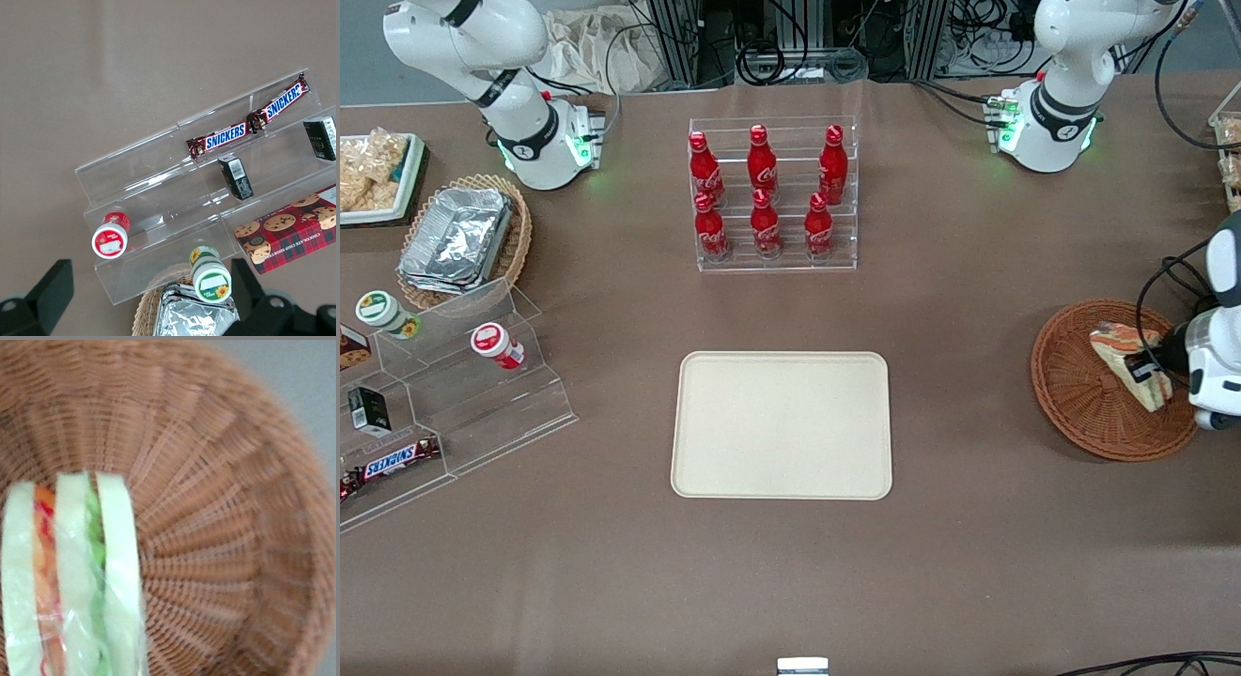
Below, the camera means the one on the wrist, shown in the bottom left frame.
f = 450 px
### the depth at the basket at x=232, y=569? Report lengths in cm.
About 29.6 centimeters

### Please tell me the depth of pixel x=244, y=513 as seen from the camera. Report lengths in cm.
About 28.8 centimeters

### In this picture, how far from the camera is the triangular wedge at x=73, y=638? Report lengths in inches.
About 4.9 inches

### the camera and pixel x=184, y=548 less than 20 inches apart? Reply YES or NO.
YES

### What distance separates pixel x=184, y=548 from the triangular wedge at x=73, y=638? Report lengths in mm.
About 172 millimeters

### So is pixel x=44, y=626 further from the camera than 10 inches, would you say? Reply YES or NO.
NO

